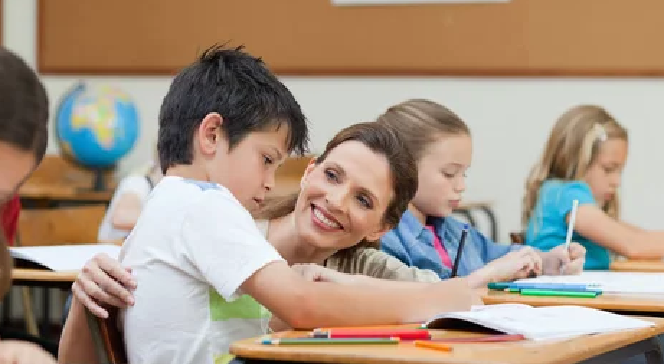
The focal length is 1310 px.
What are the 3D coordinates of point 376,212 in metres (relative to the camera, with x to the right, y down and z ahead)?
(0.08, 0.05, 2.28)

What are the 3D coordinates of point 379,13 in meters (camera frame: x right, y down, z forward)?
(0.20, -0.72, 5.57)

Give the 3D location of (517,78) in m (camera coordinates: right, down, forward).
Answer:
(0.77, -0.43, 5.41)

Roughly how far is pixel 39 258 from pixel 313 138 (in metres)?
2.92

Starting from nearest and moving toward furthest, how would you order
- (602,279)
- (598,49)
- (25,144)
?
(25,144)
(602,279)
(598,49)

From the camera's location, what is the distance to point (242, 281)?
1.86 metres

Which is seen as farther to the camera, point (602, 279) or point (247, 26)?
point (247, 26)

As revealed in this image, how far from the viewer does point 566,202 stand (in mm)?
3816

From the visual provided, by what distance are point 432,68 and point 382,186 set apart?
327cm

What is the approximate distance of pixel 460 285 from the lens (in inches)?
83.3

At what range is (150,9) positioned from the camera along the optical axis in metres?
5.93

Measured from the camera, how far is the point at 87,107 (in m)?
5.50

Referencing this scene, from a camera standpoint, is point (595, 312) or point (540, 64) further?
point (540, 64)

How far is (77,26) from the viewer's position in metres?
6.06

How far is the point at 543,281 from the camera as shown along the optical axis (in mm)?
2846

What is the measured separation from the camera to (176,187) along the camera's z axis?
6.53 feet

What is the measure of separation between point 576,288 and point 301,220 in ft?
2.26

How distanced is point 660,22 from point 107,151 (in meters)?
2.33

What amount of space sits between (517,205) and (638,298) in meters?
2.84

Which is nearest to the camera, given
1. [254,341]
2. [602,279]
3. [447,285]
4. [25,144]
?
[25,144]

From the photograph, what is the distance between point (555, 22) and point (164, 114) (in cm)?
337

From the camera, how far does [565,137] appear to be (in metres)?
4.04

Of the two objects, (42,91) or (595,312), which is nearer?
(42,91)
